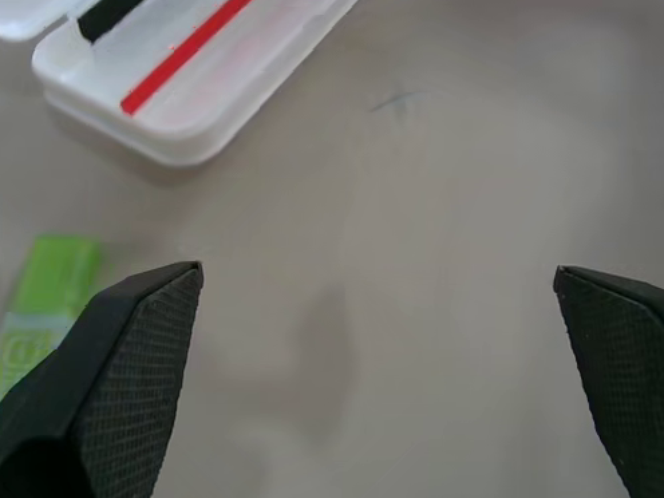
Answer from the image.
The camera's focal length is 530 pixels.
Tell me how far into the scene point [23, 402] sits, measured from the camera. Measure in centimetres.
The camera is 6.0 centimetres from point [23, 402].

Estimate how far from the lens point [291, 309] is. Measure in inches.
Maybe 8.3 inches.

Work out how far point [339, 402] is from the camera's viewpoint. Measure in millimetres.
Depth: 195 millimetres.

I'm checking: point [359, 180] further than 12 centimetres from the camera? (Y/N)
Y

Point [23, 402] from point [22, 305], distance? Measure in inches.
Approximately 7.4 inches.

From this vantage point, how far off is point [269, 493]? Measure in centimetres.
Roughly 17.8 centimetres.

